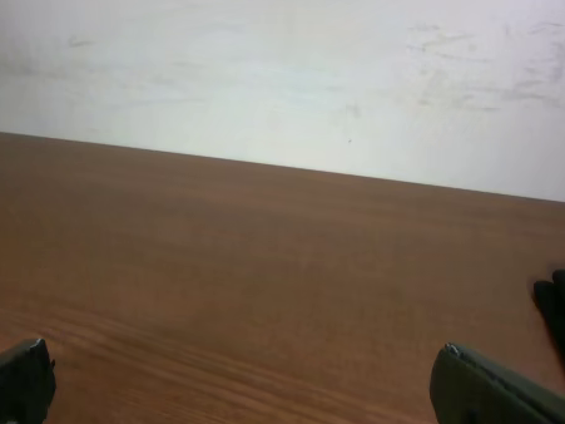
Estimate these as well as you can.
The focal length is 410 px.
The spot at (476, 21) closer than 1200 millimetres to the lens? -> Yep
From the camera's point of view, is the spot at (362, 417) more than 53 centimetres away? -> Nope
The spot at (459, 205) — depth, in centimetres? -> 57.5 centimetres
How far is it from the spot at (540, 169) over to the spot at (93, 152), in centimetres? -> 70.5 centimetres
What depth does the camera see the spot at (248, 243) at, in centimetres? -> 46.0 centimetres
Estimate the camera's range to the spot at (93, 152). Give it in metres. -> 0.697 metres
